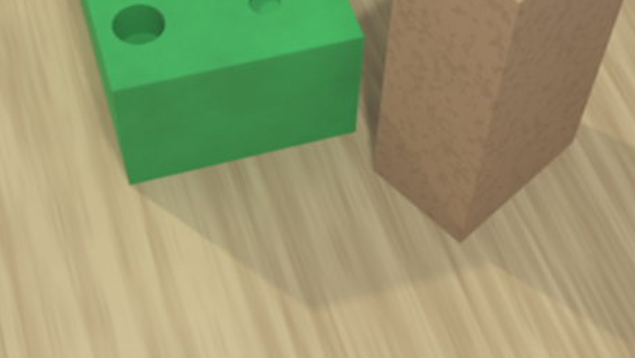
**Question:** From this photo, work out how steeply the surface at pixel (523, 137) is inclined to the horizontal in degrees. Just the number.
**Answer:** 90

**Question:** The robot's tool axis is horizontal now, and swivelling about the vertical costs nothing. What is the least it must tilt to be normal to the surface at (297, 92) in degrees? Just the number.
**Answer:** 0

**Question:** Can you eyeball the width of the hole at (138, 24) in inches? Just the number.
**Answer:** 0.8

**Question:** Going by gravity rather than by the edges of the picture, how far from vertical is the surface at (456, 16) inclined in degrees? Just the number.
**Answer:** 0

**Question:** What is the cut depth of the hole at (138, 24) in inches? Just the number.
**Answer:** 0.7

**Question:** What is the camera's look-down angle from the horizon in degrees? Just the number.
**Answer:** 56

